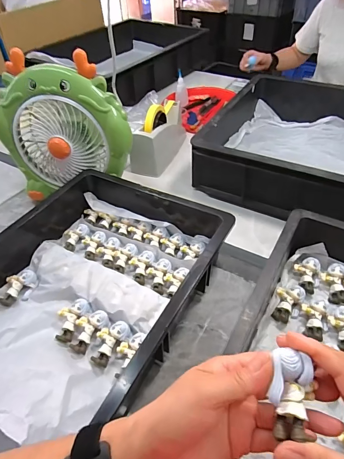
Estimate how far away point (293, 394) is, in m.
0.217
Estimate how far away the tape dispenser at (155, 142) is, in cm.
77.9
